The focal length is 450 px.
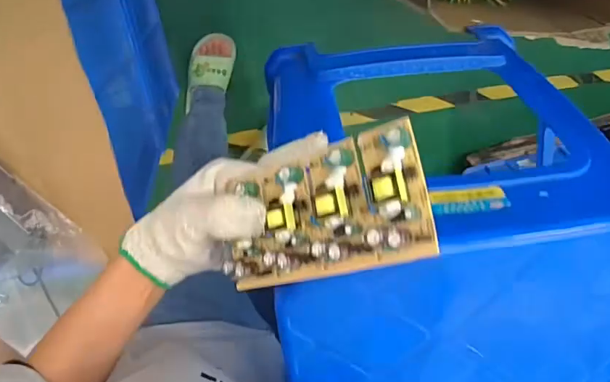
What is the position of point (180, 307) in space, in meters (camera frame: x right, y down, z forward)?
(-0.136, 0.130, 0.475)

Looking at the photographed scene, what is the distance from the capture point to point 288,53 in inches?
24.48

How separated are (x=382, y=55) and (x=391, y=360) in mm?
347

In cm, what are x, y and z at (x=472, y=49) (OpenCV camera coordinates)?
(21.6, -17.3, 51.6)

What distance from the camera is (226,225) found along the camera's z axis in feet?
0.852

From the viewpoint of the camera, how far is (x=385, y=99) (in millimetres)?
1073

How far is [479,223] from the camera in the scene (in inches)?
10.34

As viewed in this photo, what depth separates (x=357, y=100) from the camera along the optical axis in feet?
3.505

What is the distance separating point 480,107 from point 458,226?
3.201 ft

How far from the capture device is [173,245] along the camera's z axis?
285 millimetres

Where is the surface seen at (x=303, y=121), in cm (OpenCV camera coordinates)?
(0.0, -6.8, 44.1)

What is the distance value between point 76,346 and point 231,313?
0.706ft

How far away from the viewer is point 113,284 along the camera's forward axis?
1.002ft

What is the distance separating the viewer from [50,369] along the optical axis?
28.2cm

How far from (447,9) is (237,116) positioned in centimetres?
49.7

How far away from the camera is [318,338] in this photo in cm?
27.9
